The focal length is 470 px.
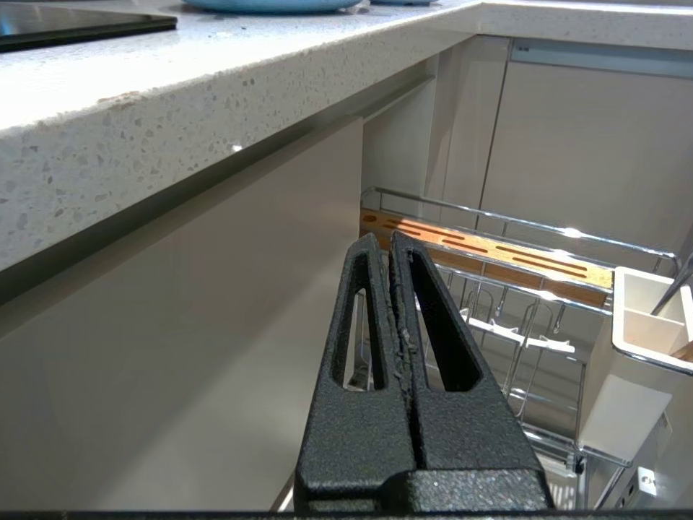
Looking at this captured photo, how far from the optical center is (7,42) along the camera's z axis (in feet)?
0.774

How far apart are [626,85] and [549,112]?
0.316 feet

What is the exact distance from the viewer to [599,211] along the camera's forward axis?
71.4cm

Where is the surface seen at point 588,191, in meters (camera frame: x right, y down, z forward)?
(0.362, -0.102, 0.704)

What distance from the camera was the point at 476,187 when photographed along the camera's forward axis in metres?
0.773

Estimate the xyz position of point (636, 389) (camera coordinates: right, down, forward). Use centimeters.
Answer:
(30.5, 13.7, 49.0)

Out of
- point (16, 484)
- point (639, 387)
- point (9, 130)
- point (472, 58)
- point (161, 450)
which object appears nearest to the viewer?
point (9, 130)

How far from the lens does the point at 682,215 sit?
2.208ft

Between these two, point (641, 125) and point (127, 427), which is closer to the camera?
point (127, 427)

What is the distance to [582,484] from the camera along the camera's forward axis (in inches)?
31.03

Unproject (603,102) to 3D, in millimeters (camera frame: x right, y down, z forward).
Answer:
(347, -214, 636)

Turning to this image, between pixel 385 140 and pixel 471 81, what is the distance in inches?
5.92

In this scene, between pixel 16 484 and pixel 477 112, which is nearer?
pixel 16 484

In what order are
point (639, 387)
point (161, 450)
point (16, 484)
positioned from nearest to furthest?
point (16, 484) → point (161, 450) → point (639, 387)

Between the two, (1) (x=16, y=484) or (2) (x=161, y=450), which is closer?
(1) (x=16, y=484)

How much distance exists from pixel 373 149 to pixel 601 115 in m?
0.327

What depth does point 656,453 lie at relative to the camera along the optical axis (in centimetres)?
56.3

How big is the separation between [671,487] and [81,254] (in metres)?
0.626

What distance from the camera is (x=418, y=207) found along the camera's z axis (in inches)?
30.40

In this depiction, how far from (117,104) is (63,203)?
4.0 cm

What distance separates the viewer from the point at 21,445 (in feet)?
0.632

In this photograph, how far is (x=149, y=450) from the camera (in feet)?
0.898

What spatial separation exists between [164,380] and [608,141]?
65.7 centimetres
